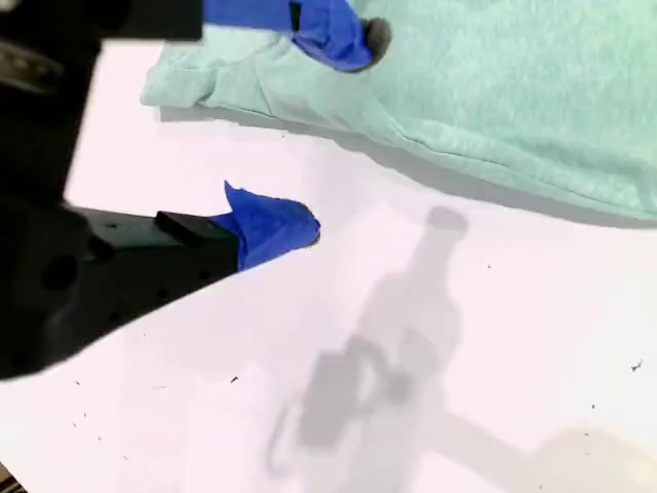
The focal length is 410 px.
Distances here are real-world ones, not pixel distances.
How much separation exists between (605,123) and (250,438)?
0.648 feet

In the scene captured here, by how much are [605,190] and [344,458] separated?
0.147 m

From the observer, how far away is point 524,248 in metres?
0.153

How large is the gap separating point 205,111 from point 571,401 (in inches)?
8.95

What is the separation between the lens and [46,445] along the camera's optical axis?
0.275 meters

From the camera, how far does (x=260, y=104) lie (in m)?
0.195

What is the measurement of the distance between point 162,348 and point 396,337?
0.462 feet

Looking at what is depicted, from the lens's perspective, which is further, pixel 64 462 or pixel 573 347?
pixel 64 462

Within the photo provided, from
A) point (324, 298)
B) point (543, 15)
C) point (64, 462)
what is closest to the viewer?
point (543, 15)

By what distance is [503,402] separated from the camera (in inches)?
5.99

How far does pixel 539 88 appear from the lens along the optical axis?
132 millimetres

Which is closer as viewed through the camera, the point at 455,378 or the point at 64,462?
the point at 455,378

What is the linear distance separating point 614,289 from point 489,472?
3.21 inches

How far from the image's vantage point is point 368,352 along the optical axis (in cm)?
17.9

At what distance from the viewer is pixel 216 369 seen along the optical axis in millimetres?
214

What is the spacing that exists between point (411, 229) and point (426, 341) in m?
0.048

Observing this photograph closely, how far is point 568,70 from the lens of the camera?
12.9 centimetres

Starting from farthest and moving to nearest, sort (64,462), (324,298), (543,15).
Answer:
(64,462) → (324,298) → (543,15)

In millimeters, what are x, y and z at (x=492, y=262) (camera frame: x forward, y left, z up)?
(159, -63, -4)

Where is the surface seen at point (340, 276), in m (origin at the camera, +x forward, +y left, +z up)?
(0.188, -0.004, -0.012)

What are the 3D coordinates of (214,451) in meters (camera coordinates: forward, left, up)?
(0.209, 0.061, -0.104)

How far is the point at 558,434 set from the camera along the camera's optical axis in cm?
14.3

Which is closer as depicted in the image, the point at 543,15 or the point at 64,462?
the point at 543,15
